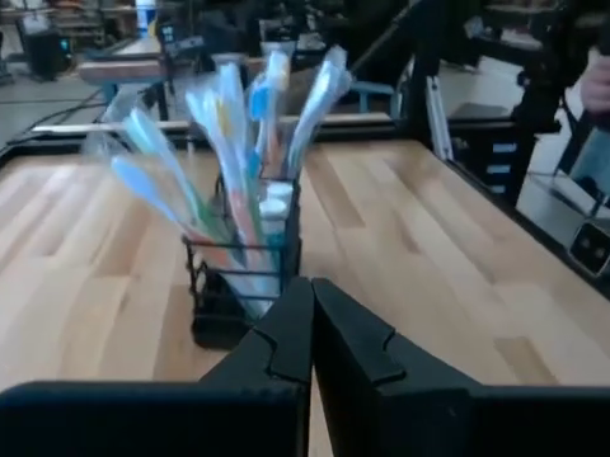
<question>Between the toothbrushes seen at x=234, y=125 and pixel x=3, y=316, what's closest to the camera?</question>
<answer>toothbrushes seen at x=234, y=125</answer>
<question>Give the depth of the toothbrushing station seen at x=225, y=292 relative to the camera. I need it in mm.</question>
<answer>314</answer>
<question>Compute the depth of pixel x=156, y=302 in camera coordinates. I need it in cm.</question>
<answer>36.9</answer>
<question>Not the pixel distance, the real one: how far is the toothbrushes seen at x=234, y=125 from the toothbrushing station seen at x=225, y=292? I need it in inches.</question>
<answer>5.0</answer>
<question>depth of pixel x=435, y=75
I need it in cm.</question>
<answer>73.4</answer>
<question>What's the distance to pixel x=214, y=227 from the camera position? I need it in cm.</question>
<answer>28.9</answer>
